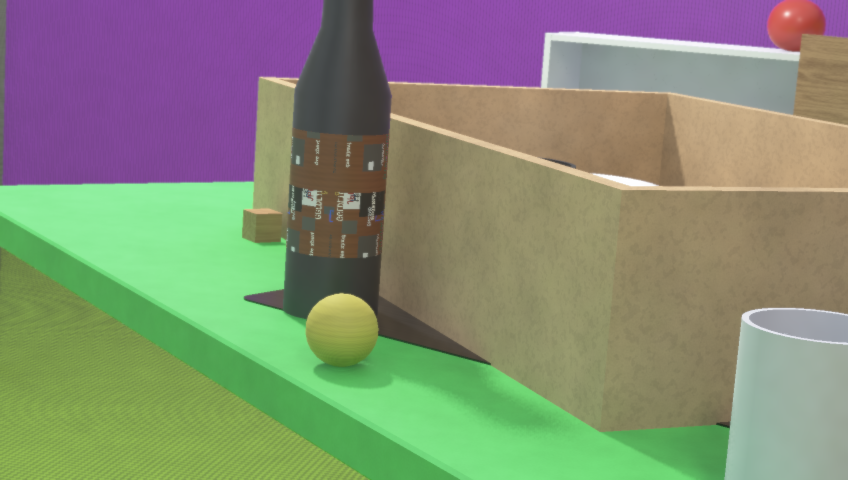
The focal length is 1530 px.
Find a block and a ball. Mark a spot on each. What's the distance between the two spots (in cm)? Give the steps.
Block: pixel (261, 225), depth: about 118.8 cm
Ball: pixel (341, 330), depth: about 81.9 cm
Gap across the image: about 10.1 cm
Depth gap = 118.8 - 81.9 = 36.9 cm
Straight-line distance = sqrt(gap across the image^2 + depth gap^2) = sqrt(10.1^2 + 36.9^2) = 38.3 cm
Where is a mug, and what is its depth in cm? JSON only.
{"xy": [790, 397], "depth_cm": 63.3}
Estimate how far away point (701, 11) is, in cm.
350.0
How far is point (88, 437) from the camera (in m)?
2.704
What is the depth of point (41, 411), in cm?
283.6
